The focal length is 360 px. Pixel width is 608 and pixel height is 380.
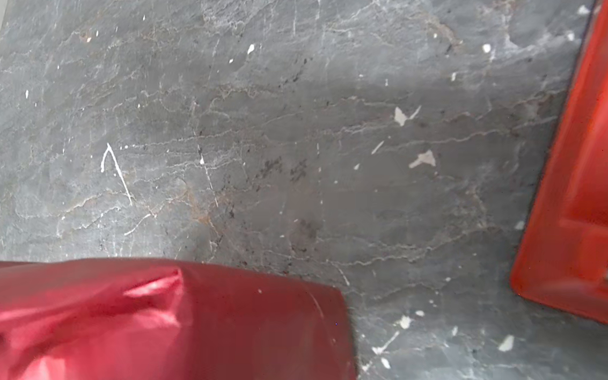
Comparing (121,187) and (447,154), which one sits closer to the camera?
(447,154)

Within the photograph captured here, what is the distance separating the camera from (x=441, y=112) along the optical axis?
0.644 feet

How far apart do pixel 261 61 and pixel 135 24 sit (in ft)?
0.512

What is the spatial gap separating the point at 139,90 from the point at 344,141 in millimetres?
190

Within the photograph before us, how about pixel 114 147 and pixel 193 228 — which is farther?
pixel 114 147

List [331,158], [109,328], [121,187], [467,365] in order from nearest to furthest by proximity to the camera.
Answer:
[109,328] < [467,365] < [331,158] < [121,187]

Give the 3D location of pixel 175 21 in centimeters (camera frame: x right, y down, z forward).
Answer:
(-10.7, -13.1, 29.3)

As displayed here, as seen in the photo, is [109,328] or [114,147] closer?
[109,328]

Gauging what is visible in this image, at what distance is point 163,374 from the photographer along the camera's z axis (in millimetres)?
68

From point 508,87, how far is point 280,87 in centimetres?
11.5

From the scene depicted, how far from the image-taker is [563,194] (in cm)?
13.1

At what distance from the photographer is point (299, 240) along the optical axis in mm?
209

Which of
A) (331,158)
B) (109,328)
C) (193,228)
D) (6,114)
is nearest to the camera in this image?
(109,328)

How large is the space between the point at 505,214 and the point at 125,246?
0.244 m

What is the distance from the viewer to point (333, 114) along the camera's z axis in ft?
0.716

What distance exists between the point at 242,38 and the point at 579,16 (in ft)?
0.565

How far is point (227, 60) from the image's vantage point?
0.855 feet

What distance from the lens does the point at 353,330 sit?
188mm

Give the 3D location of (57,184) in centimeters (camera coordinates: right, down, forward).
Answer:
(-25.3, -0.7, 32.4)

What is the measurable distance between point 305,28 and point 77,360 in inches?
8.60

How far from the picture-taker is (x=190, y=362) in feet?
0.234

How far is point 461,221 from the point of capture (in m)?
0.182

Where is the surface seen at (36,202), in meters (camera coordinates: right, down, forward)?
(-0.288, 0.011, 0.335)
